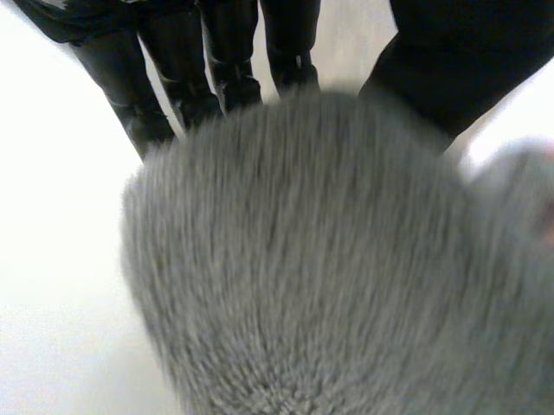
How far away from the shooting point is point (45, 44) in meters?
0.475

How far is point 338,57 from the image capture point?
0.479m

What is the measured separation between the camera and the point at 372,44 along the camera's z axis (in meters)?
0.470

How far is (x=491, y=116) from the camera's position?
0.480 meters

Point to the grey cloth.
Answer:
(320, 259)

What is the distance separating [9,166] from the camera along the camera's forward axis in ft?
1.222

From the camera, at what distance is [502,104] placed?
0.475 m

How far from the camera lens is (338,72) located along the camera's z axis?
48.4 cm

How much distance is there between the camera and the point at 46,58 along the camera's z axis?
17.90 inches
